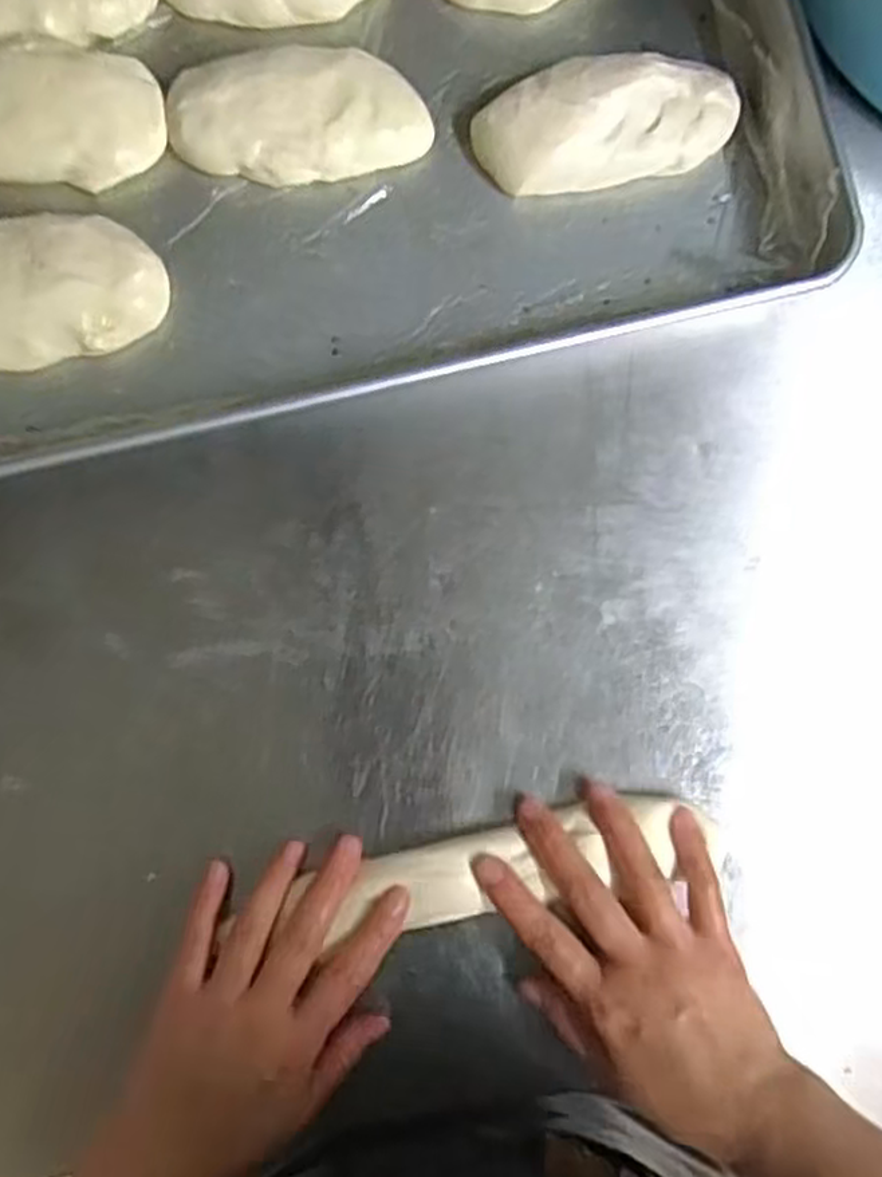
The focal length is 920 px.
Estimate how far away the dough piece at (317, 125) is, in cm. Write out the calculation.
Opposite edges: (167, 129), (427, 105)
Actual size ≈ 13.4 cm
Size in pixels = √((427 − 167)² + (129 − 105)²) = 261 px
Depth = focal length × actual size ÷ size in pixels = 920 × 13.4 ÷ 261 = 47.2 cm
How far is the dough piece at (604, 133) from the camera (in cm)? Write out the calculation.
Opposite edges: (469, 145), (738, 94)
Actual size ≈ 14.3 cm
Size in pixels = √((738 − 469)² + (145 − 94)²) = 274 px
Depth = focal length × actual size ÷ size in pixels = 920 × 14.3 ÷ 274 = 48.0 cm
